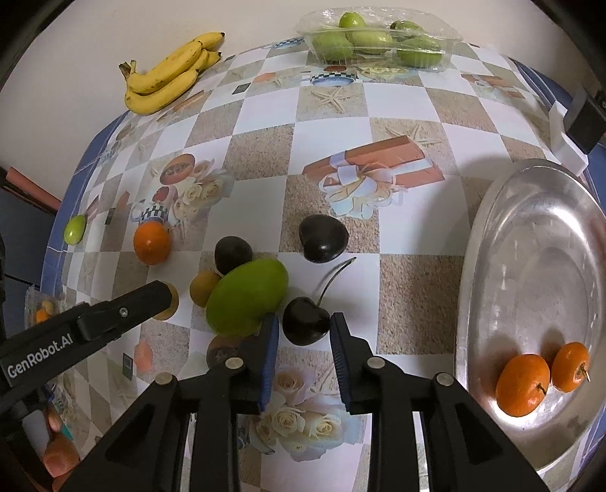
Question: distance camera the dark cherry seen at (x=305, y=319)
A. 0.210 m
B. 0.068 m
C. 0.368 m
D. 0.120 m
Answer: D

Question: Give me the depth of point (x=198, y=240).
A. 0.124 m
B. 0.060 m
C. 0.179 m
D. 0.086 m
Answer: C

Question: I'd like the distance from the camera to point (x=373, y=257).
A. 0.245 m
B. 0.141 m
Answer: B

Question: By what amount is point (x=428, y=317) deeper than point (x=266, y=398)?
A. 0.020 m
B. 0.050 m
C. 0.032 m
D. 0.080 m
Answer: B

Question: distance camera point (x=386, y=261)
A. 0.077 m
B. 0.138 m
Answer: B

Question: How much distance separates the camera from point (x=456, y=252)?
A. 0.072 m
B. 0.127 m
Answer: B

